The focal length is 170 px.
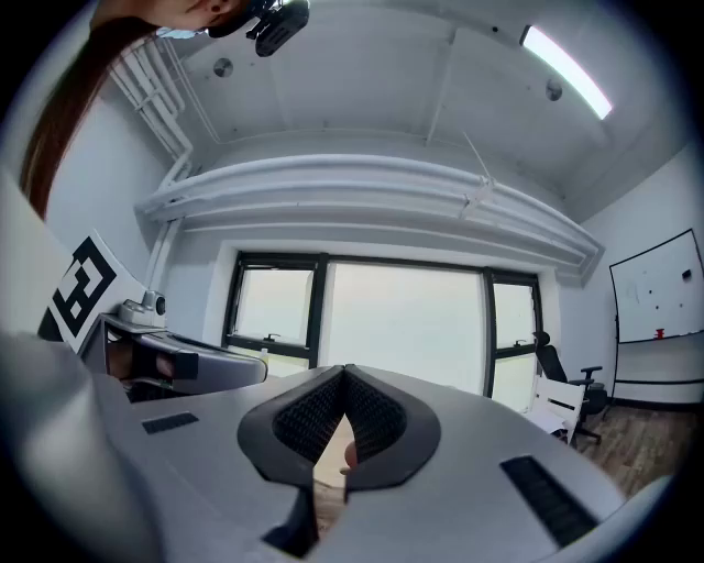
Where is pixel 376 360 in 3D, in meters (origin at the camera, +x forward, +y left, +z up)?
(1.325, -0.218, -0.657)

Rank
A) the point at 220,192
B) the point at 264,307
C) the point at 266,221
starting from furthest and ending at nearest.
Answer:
the point at 264,307 → the point at 266,221 → the point at 220,192

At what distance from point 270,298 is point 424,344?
1.44m

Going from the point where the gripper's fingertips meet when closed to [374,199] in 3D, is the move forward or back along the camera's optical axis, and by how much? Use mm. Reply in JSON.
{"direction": "forward", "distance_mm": 904}

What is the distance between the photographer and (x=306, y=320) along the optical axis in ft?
4.53

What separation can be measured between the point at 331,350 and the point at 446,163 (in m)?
2.04

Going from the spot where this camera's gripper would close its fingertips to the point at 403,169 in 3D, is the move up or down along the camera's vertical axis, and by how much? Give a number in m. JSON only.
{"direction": "up", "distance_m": 0.666}

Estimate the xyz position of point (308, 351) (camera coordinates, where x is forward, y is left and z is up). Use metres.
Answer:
(1.268, 0.343, -0.557)

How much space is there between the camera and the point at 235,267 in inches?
55.85

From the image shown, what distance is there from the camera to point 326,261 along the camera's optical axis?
1437 millimetres

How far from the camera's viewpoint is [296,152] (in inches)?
49.94

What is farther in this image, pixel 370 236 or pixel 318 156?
pixel 370 236

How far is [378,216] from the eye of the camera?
4.066 ft

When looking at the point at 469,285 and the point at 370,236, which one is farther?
the point at 469,285

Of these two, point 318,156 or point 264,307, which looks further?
point 264,307

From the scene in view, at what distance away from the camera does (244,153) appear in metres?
1.30

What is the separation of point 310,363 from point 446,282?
141.8 centimetres

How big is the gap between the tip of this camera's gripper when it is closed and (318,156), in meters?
1.01

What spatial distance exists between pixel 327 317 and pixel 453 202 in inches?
51.29

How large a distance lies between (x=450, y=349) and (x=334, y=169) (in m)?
1.67

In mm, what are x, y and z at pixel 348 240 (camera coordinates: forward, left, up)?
(1214, 21, 315)

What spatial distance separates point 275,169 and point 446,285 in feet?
5.40

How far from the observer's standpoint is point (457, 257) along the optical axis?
4.327 ft

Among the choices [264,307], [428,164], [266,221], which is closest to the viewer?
[428,164]

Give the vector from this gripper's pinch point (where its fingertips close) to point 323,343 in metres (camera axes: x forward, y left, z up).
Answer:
(1.237, 0.220, -0.461)

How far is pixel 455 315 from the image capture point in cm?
140.4

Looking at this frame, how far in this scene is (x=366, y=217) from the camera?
1.25 meters
